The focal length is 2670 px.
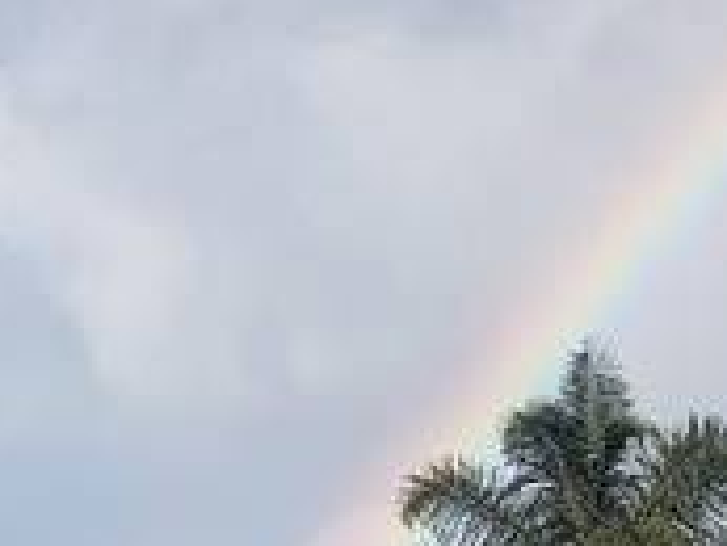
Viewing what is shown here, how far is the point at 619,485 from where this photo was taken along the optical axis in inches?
1088

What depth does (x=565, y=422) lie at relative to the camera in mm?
27761

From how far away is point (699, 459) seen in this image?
27385mm

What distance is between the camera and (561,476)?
90.6ft

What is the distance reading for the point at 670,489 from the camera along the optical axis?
27419 millimetres

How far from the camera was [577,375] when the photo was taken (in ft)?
92.4

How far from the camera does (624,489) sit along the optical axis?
27616mm

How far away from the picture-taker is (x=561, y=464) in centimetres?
2771

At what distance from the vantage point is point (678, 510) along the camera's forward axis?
1076 inches
